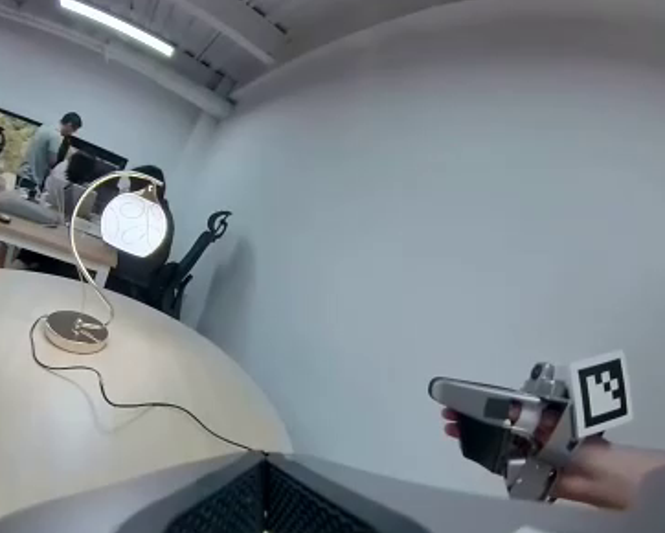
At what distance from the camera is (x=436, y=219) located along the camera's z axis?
99.6 cm

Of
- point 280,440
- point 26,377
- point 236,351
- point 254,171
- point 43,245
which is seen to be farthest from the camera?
point 254,171

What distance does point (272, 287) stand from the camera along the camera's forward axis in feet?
4.579

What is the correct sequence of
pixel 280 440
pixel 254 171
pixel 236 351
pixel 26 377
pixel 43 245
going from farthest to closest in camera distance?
pixel 254 171 → pixel 236 351 → pixel 43 245 → pixel 280 440 → pixel 26 377

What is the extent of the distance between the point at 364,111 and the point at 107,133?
10.906ft

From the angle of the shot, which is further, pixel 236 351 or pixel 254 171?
pixel 254 171

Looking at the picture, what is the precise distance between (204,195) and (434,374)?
2599 millimetres

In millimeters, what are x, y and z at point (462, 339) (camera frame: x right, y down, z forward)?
(382, 197, 791)

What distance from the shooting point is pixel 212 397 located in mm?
562

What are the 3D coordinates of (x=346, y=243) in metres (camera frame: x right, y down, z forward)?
(0.059, -0.097, 1.206)

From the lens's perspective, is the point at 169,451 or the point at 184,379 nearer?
the point at 169,451

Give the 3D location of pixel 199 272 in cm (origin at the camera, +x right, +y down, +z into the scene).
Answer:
(-104.7, 2.5, 204.5)

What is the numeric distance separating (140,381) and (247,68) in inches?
148.01

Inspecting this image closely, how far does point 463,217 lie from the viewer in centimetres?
93.6

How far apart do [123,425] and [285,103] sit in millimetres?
2435

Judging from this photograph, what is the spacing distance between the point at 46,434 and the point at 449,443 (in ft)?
2.974

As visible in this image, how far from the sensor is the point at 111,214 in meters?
0.421

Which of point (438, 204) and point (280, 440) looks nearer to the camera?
point (280, 440)

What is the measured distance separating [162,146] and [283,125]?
2.300m

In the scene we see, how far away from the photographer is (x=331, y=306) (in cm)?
112.2

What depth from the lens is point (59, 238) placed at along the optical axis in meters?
0.872

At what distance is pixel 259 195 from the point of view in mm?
1845

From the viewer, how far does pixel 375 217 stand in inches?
45.92
